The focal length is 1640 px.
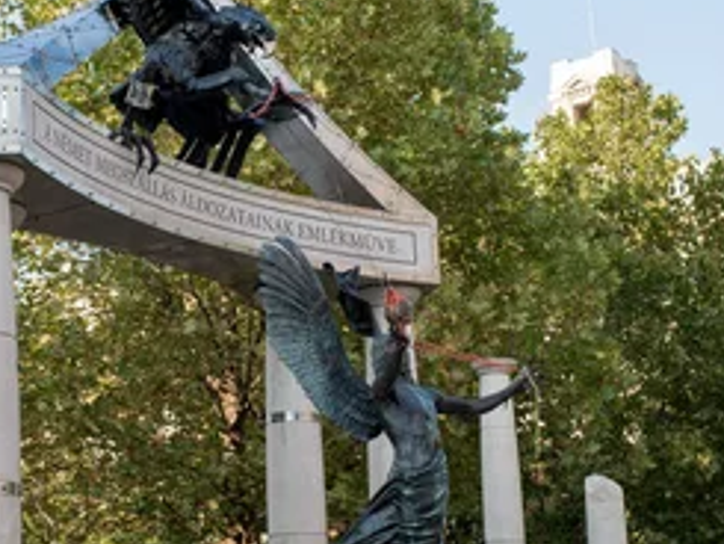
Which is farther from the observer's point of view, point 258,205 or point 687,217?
point 687,217

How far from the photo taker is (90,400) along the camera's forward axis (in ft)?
85.8

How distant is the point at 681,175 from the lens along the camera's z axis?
39818 millimetres

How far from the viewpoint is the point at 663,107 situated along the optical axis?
40503mm

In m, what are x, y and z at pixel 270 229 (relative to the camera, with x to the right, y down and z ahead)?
(-0.96, -0.45, 17.29)

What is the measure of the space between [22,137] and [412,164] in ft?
39.4

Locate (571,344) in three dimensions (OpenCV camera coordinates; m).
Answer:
(3.44, 1.21, 27.72)

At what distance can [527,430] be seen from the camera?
30.2 meters

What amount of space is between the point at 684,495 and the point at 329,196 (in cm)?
1772

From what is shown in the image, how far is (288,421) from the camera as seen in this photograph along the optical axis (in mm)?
17475

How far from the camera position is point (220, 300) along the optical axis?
85.3ft

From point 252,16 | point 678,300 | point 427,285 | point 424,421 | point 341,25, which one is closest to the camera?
point 424,421

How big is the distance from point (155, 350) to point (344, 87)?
5.13 meters

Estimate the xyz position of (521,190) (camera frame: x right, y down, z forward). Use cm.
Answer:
(257, -132, 2729)

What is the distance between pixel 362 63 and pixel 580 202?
7.83 metres

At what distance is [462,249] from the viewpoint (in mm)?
27470

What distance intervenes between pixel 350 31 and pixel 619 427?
10687 mm

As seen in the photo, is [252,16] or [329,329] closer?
[329,329]

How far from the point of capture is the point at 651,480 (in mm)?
34190

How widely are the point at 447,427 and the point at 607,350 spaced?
3156 millimetres

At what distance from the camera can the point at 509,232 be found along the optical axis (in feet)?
90.0

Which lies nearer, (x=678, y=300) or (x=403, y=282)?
(x=403, y=282)

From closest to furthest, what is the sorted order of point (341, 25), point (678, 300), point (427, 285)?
1. point (427, 285)
2. point (341, 25)
3. point (678, 300)
